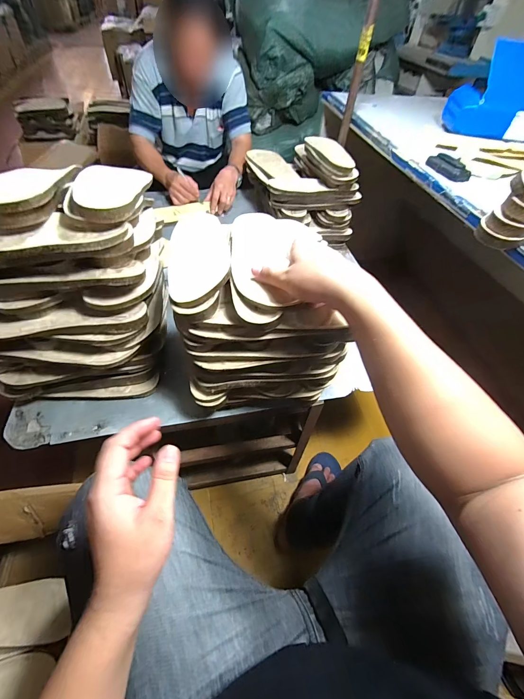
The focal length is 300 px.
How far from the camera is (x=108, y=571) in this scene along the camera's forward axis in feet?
0.865

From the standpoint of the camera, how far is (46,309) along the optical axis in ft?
1.550

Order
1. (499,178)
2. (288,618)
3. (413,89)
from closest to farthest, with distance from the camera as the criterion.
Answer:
1. (288,618)
2. (499,178)
3. (413,89)

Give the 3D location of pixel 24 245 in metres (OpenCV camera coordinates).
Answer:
(-0.324, -0.142, 0.405)

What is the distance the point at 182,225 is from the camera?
1.797 feet

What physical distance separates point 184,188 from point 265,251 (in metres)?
0.704

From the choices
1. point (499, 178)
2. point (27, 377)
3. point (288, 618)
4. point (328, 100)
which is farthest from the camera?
point (328, 100)

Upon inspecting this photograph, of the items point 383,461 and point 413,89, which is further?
point 413,89

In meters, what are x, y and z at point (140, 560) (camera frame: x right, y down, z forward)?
(-0.109, 0.190, 0.267)

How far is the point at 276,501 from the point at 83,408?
63.5cm

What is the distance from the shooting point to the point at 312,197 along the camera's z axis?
908 millimetres

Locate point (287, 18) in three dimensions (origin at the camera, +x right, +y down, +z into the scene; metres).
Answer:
(0.112, -1.439, 1.295)

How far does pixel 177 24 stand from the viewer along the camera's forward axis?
939mm

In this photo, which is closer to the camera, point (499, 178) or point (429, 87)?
point (499, 178)

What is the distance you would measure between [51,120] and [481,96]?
7.610 ft

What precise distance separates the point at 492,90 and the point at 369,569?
115.1 centimetres

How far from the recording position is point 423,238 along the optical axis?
58.17 inches

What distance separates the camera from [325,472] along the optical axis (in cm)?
95.4

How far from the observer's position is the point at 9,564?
2.554 feet

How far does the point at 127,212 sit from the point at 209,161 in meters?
1.166

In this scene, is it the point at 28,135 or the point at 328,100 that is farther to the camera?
the point at 28,135

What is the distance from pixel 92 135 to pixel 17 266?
2.143 m

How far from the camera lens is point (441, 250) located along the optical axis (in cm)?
143.4
